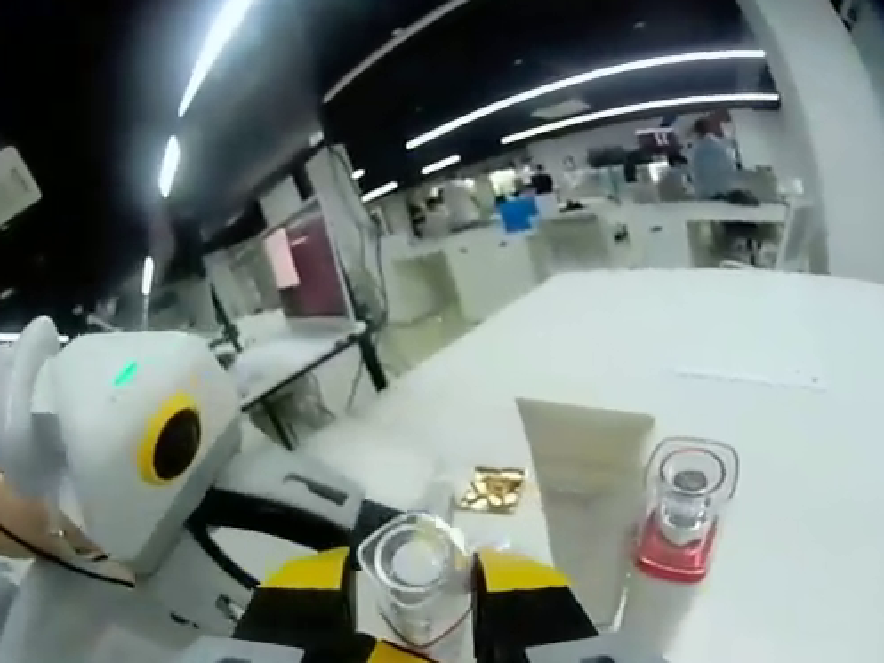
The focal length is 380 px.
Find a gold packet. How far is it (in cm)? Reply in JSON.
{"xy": [495, 491], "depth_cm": 37.5}
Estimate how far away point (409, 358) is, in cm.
295.2
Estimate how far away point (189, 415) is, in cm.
9.5
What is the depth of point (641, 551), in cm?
12.9
